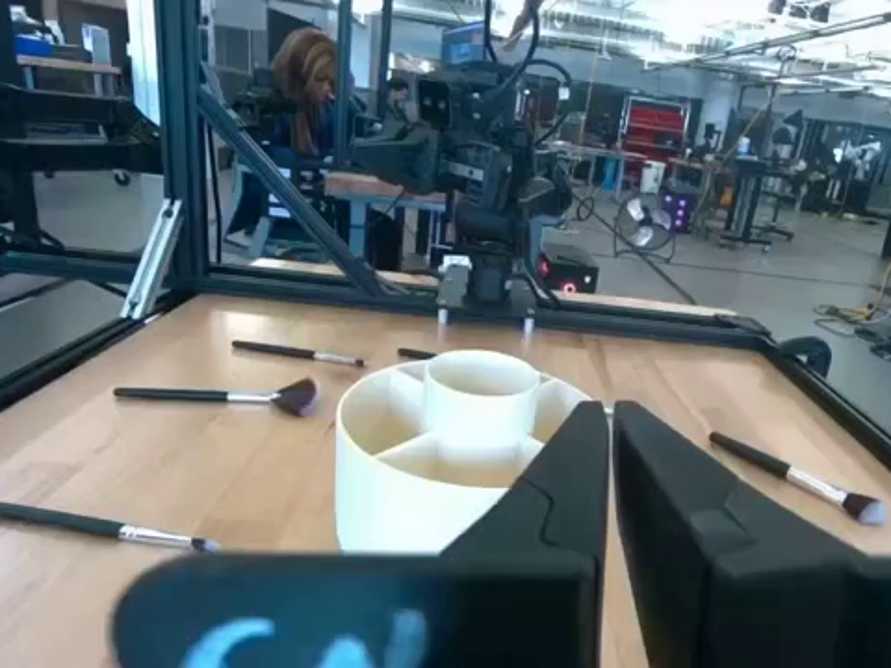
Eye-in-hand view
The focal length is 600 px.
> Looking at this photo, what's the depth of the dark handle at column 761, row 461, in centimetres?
51.0
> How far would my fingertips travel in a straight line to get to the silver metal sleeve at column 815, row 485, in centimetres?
44.6
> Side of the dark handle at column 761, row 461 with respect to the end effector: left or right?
right
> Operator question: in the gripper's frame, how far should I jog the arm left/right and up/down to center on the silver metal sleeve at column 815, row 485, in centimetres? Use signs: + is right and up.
(21.7, -22.8)
